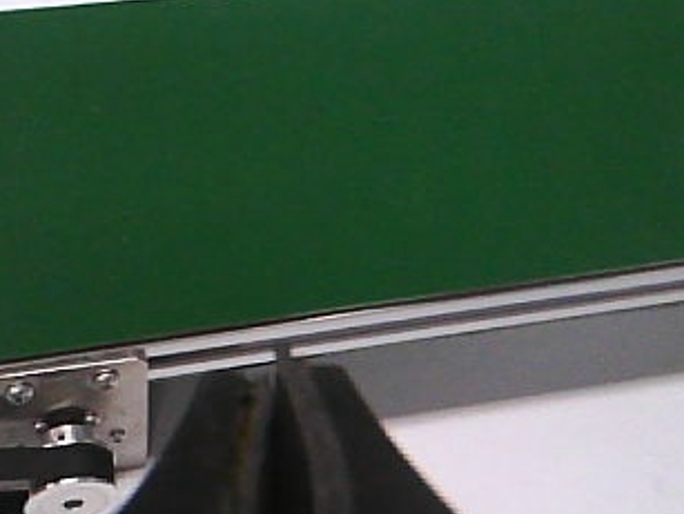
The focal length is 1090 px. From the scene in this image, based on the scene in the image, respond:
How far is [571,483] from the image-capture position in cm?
38.3

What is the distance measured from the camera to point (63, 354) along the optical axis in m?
0.310

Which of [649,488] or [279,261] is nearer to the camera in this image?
[279,261]

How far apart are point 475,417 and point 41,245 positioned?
0.164 metres

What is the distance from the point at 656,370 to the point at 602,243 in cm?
8.2

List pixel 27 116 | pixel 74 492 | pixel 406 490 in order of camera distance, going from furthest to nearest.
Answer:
pixel 27 116 → pixel 74 492 → pixel 406 490

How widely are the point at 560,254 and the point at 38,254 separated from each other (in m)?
0.162

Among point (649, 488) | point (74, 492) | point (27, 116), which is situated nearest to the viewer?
point (74, 492)

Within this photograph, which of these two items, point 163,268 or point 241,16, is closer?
point 163,268

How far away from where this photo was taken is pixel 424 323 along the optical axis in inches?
13.44

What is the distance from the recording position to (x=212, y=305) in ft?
1.066

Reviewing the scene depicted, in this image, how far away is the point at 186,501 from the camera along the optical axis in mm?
88

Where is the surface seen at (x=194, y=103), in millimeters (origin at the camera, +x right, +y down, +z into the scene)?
(-51, -53, 373)

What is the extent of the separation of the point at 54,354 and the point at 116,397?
0.083ft

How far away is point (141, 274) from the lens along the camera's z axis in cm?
32.8

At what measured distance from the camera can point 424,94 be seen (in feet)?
1.273

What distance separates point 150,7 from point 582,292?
0.612 feet

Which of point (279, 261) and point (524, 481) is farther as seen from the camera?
point (524, 481)

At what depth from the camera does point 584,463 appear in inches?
15.28

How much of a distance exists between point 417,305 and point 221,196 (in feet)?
0.236

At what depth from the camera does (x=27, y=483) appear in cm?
31.1

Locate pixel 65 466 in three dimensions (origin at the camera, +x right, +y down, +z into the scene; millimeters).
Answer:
(-79, 60, 314)

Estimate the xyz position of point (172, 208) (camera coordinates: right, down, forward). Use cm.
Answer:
(-5.4, -1.6, 34.5)
